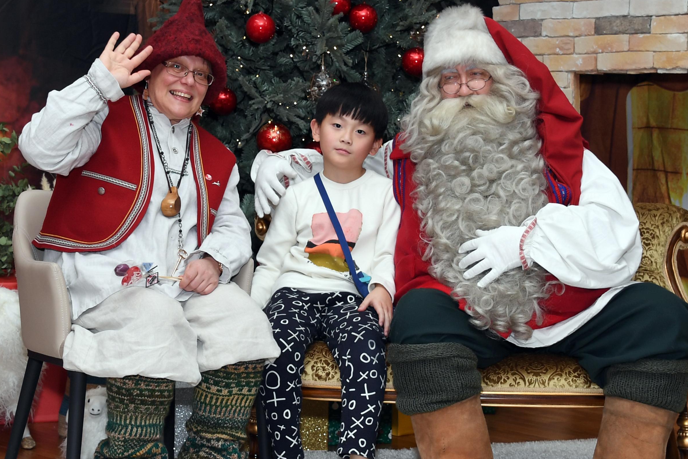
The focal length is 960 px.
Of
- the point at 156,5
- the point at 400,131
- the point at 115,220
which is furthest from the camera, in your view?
the point at 156,5

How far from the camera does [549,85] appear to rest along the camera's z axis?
9.57 feet

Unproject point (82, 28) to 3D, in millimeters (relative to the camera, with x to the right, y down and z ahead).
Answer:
(-1202, -926, 4396)

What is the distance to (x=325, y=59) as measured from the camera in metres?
3.82

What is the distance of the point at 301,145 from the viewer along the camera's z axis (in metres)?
3.94

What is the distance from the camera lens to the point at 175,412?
12.3 feet

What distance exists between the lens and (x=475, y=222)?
9.23 feet

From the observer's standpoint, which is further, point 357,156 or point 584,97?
point 584,97

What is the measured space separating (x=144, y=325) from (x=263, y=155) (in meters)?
0.98

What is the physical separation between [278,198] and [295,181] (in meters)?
0.10

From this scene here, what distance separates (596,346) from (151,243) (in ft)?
4.30

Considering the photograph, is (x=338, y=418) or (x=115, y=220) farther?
(x=338, y=418)

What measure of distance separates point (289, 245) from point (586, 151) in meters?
0.98

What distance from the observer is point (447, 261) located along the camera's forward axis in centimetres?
281

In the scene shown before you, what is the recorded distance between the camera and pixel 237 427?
268 centimetres

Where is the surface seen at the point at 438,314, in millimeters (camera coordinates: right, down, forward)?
(263, 238, 2666)

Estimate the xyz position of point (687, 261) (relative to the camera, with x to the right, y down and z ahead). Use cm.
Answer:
(171, 16, 477)

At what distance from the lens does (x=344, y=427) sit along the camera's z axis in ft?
8.81

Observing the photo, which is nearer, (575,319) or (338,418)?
(575,319)

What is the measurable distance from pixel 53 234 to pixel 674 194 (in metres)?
3.21

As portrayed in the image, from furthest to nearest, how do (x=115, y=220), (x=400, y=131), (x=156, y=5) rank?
(x=156, y=5) → (x=400, y=131) → (x=115, y=220)

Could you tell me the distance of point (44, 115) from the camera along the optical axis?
2.54 m

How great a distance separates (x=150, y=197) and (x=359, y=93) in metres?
0.75
